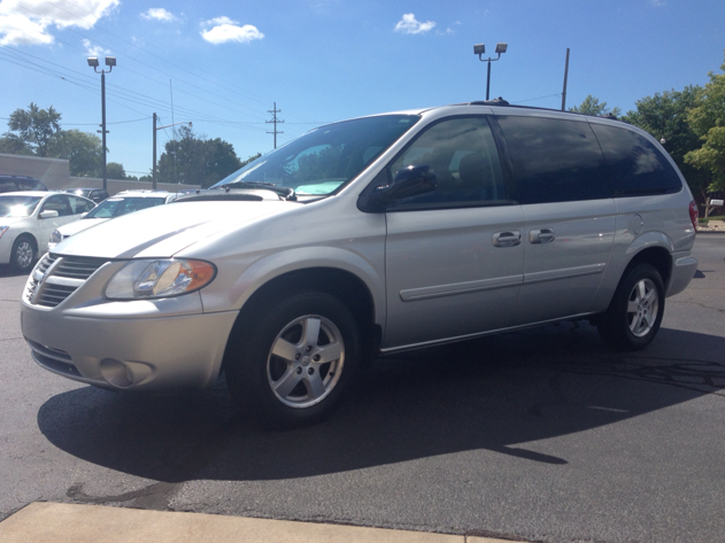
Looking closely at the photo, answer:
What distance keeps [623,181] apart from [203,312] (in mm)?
3694

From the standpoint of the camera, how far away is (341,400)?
3.78m

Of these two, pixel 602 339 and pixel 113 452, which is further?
pixel 602 339

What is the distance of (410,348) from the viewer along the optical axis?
4061 millimetres

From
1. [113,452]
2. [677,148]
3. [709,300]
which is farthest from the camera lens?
[677,148]

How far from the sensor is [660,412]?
400 centimetres

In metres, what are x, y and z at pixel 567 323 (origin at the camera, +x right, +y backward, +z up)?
(2.23, -7.02, -0.56)

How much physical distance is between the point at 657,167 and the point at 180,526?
4.89 m

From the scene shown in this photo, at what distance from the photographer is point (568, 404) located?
13.6 ft

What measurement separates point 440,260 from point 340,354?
88cm

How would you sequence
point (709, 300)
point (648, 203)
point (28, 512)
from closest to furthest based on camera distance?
point (28, 512), point (648, 203), point (709, 300)

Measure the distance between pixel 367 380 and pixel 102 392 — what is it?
5.97 feet

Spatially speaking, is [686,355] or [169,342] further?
[686,355]

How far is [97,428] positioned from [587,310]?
3.65m

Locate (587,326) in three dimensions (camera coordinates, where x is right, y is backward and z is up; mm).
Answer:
(2390, -6821, -585)

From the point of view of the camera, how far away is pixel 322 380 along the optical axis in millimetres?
3668

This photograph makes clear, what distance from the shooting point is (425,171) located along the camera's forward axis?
365 centimetres

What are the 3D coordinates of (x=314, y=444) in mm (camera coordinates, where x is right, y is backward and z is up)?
(-256, -3420, -922)

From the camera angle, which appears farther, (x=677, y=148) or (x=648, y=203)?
(x=677, y=148)

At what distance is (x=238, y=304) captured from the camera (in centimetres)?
325

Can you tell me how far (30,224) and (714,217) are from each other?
156 ft

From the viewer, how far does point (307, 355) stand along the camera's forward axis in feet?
11.7

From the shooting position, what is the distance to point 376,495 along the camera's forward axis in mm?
2843
